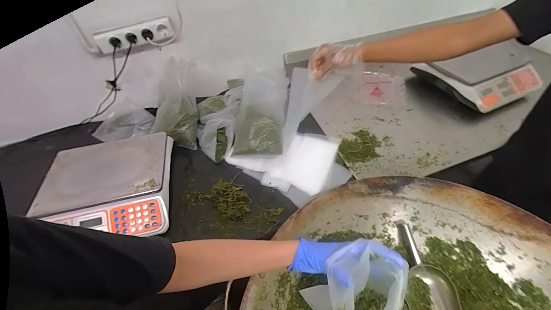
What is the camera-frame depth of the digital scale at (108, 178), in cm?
65.9
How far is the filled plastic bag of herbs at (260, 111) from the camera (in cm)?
83.7
